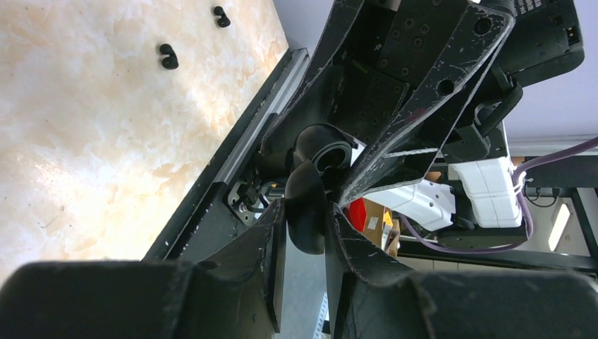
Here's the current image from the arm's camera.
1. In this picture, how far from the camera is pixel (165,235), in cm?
That's 33.9 centimetres.
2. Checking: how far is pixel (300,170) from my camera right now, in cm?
Its depth is about 13.6 centimetres.
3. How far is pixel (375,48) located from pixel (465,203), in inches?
Estimated: 13.7 inches.
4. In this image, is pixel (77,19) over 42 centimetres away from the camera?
no
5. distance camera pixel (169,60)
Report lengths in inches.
Close to 13.0 inches.
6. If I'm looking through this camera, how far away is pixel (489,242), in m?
Maybe 0.437 metres.
